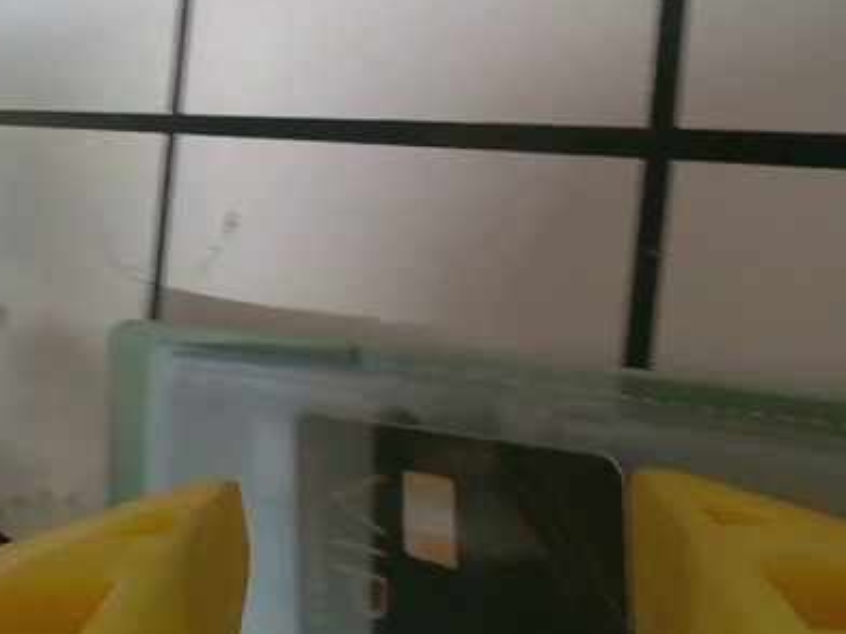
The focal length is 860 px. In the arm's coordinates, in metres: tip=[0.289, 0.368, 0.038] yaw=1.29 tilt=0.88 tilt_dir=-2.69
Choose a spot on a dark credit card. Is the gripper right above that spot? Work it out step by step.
Dark credit card: pixel (469, 555)
Going straight down, the gripper lands at: (532, 493)
Offset right in the image ~ -0.010 m
Offset up in the image ~ -0.009 m
Image right, in the arm's axes = (cos(yaw), sin(yaw)) = (cos(1.29), sin(1.29)) = (0.277, 0.961)
Image up, in the arm's axes = (-sin(yaw), cos(yaw)) = (-0.961, 0.277)
Move = offset right * image right + offset up * image up = -0.010 * (0.277, 0.961) + (-0.009) * (-0.961, 0.277) = (0.006, -0.012) m
Target = tip + move = (0.289, 0.368) + (0.006, -0.012) = (0.295, 0.356) m
Length of the move = sqrt(0.006**2 + (-0.012)**2) = 0.013 m
Lined up (within 0.02 m)? 0.013 < 0.02, so yes
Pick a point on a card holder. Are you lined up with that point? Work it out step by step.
Card holder: pixel (221, 354)
Going straight down, the gripper lands at: (532, 493)
Offset right in the image ~ -0.055 m
Offset up in the image ~ 0.018 m
Image right, in the arm's axes = (cos(yaw), sin(yaw)) = (cos(1.29), sin(1.29)) = (0.277, 0.961)
Image up, in the arm's axes = (-sin(yaw), cos(yaw)) = (-0.961, 0.277)
Move = offset right * image right + offset up * image up = -0.055 * (0.277, 0.961) + 0.018 * (-0.961, 0.277) = (-0.033, -0.048) m
Target = tip + move = (0.289, 0.368) + (-0.033, -0.048) = (0.256, 0.320) m
Length of the move = sqrt((-0.033)**2 + (-0.048)**2) = 0.058 m
Lined up (within 0.02 m)? 0.058 >= 0.02, so no
